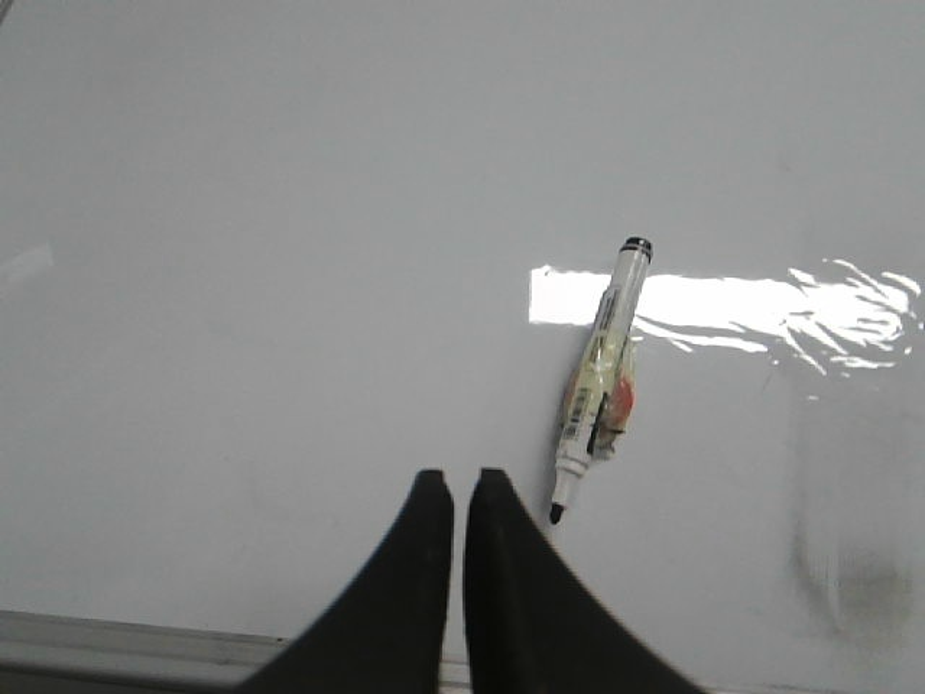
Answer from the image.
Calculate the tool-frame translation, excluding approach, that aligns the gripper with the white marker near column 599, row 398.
right 2.4 inches, then down 2.7 inches
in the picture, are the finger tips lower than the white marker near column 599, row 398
yes
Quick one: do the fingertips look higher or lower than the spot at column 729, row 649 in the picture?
higher
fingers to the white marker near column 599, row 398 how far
roughly 7.9 inches
